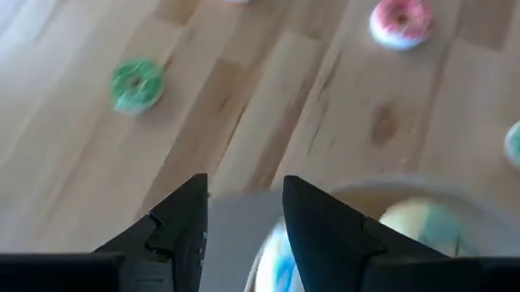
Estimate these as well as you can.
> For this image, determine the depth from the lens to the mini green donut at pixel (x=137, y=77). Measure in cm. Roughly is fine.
28
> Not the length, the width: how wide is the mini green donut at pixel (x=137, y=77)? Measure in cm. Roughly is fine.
4
